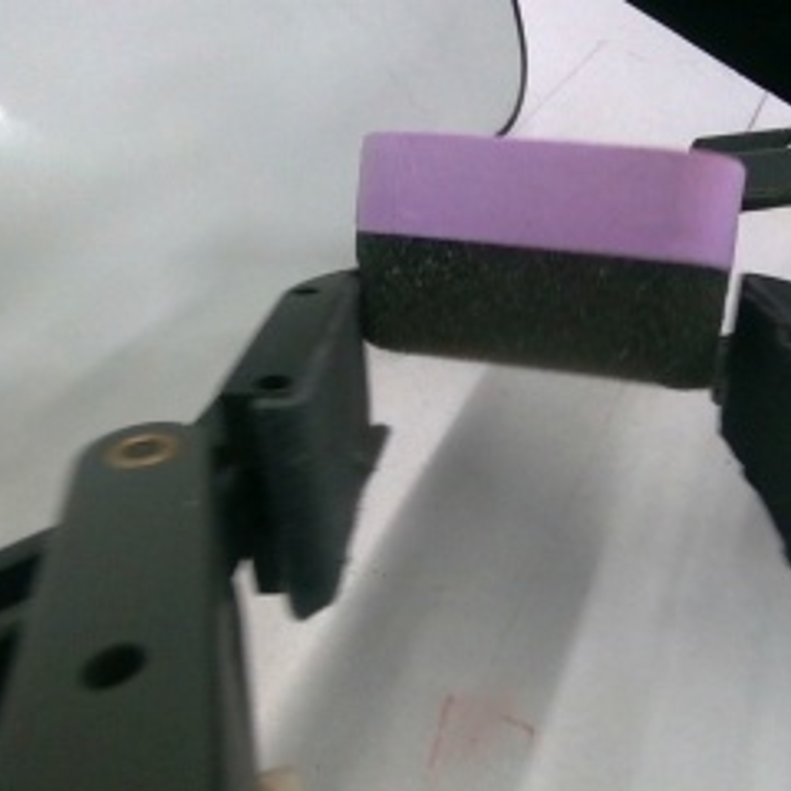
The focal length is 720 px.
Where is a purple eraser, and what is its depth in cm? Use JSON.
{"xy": [617, 202], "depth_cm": 10.1}
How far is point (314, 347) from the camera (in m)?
0.091
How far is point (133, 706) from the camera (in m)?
0.050
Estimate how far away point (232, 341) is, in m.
0.164
